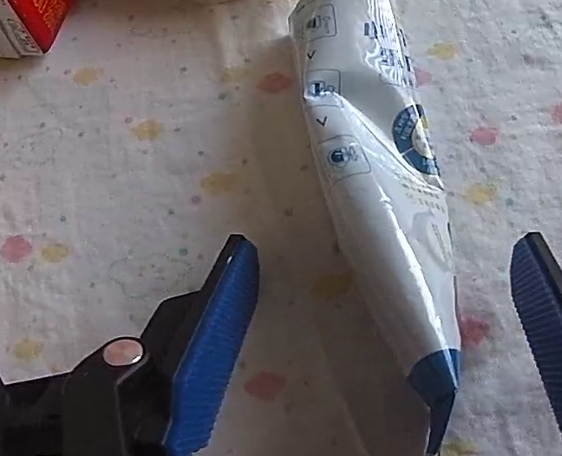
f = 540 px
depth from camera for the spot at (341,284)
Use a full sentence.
The camera is separated from the spot at (341,284) by 130 mm.

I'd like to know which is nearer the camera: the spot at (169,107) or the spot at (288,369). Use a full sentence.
Weighing the spot at (169,107) against the spot at (288,369) for camera distance, the nearer is the spot at (288,369).

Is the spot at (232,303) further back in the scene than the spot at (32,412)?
Yes

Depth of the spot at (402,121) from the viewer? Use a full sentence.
By my estimate, the spot at (402,121) is 126 mm from the camera.

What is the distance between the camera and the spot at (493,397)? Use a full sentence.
The spot at (493,397) lies at roughly 118 mm from the camera.

